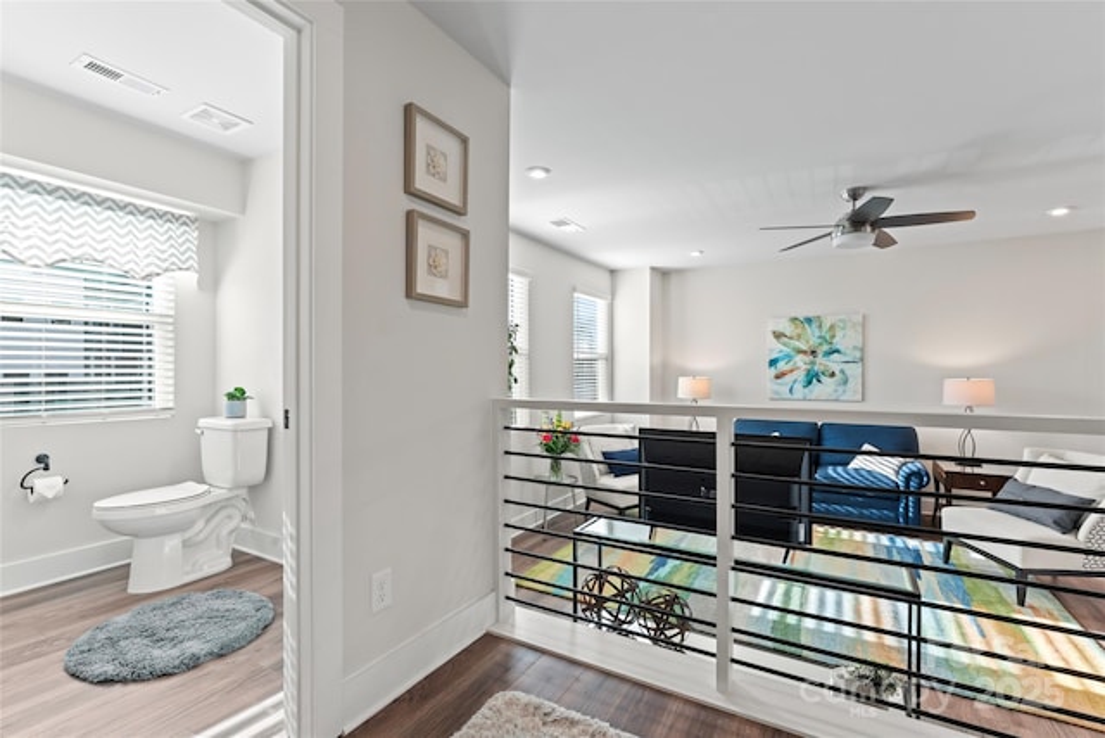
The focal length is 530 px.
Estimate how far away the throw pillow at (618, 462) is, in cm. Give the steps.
Edge pixels: (602, 455), (639, 455)
Real span ≈ 34.2 cm
Apparent span = 639 − 602 = 37 px
Distance = focal length × real span / apparent span = 530 × 34.2 / 37 = 489.9 cm
